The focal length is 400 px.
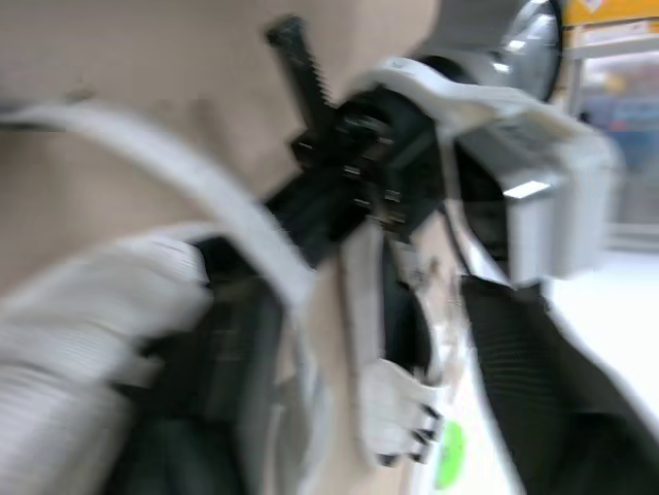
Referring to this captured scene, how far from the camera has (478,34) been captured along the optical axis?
16.9cm

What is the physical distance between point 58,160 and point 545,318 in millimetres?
137

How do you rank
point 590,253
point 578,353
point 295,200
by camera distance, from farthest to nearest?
point 295,200 → point 590,253 → point 578,353

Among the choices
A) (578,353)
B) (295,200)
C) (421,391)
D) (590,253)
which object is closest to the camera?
(578,353)

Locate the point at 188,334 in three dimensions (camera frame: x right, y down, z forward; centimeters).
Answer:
(-2.4, 1.5, 7.0)

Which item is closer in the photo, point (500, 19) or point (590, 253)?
point (590, 253)

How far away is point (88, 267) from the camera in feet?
0.362

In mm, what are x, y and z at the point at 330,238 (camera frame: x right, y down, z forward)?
(0, -4, 145)

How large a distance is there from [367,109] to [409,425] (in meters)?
0.261

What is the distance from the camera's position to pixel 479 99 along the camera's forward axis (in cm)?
13.1

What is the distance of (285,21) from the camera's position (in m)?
0.137

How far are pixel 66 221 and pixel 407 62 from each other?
13.0 cm

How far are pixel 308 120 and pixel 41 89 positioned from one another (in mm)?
85

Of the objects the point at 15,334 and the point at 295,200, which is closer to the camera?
the point at 15,334

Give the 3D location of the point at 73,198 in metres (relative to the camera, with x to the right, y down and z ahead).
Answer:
(-0.081, -0.016, 0.126)

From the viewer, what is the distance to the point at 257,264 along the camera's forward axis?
0.085 metres

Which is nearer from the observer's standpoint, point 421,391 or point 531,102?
point 531,102

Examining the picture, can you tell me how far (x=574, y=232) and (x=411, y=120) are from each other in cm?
6.5

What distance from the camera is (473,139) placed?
0.390 feet

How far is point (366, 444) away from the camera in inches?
13.69

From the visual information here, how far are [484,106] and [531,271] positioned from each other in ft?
0.179

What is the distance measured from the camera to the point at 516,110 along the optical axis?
0.387 feet

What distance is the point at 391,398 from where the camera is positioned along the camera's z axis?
310mm
